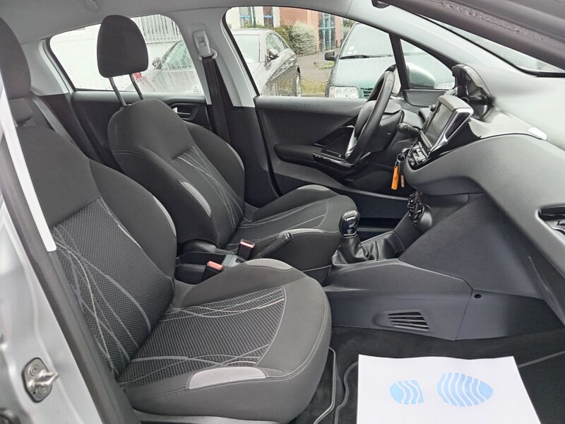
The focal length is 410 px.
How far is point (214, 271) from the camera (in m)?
1.243
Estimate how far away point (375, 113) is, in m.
1.349
